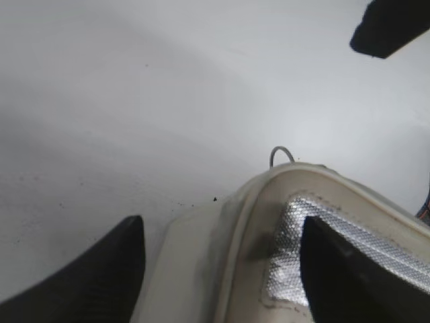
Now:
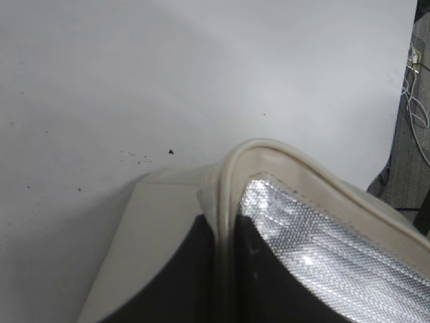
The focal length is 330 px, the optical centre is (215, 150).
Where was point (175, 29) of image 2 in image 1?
[207, 89]
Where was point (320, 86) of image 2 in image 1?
[345, 126]
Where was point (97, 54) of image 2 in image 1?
[143, 118]
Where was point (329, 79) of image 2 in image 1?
[353, 119]
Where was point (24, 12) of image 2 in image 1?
[83, 89]
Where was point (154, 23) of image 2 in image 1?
[188, 87]
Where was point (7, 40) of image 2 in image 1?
[70, 113]
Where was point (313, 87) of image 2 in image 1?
[338, 127]
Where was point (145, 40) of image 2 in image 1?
[182, 102]
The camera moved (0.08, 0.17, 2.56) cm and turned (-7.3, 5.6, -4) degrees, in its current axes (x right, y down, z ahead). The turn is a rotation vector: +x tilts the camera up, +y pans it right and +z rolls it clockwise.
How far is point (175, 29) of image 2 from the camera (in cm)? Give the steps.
Match in image 1: (207, 89)
Lens distortion: small
With the camera's turn undone = (207, 89) rotated by (7.3, -5.6, 4) degrees = (180, 42)
Parallax in y = 42 - 29 = 13 px
Pixels from centre = 42 - 150 = -108 px
Depth = (focal length · move down - pixels from centre · move ahead) / parallax = (330 · 0.17 - (-108) · 2.56) / 13 = (56.1 - (-276.48)) / 13 = 332.58 / 13 = 25.6 cm
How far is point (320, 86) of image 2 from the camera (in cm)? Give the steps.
Match in image 1: (345, 126)
Lens distortion: small
With the camera's turn undone = (345, 126) rotated by (7.3, -5.6, 4) degrees = (313, 93)
Parallax in x = 313 - 320 = -7 px, too small to triangulate
Estimated depth ≈ 31.7 cm
